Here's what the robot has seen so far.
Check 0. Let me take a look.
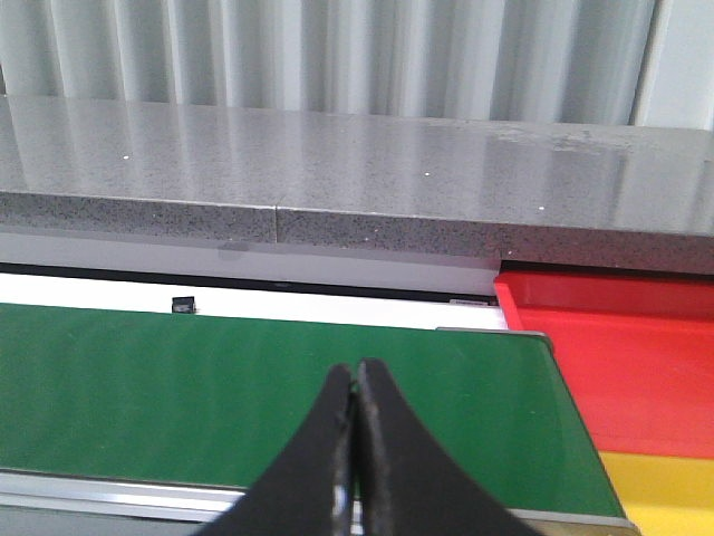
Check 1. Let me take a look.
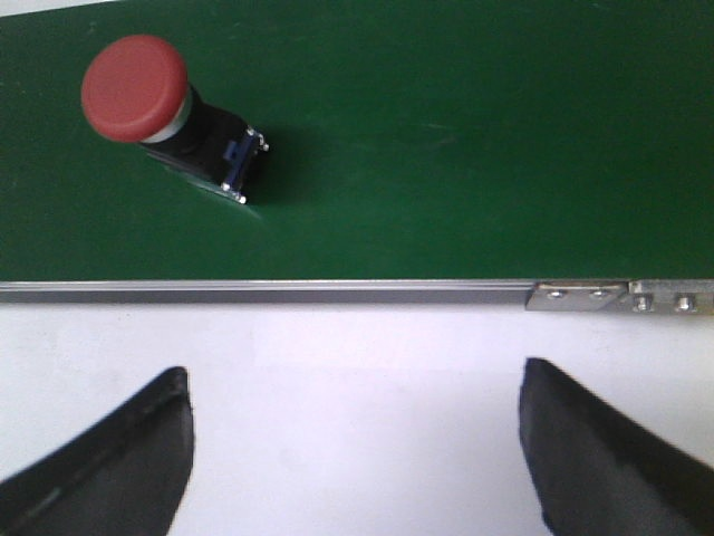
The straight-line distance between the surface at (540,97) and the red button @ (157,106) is 15.3 cm.
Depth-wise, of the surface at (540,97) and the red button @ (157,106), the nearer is the red button @ (157,106).
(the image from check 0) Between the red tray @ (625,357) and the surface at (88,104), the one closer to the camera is the red tray @ (625,357).
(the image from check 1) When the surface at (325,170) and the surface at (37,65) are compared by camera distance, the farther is the surface at (37,65).
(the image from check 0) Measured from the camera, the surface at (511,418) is 30.2 cm away.
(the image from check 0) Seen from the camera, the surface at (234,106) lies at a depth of 108.1 cm.
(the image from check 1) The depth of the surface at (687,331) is 26.4 cm.
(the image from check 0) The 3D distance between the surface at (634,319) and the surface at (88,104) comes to 100.4 cm.
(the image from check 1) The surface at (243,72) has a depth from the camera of 26.5 cm.
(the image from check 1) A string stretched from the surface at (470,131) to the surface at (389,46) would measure 5.6 cm.
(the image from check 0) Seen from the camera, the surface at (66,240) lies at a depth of 58.2 cm.
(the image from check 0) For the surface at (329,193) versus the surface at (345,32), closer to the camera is the surface at (329,193).
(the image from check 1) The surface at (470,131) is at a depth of 23.5 cm.
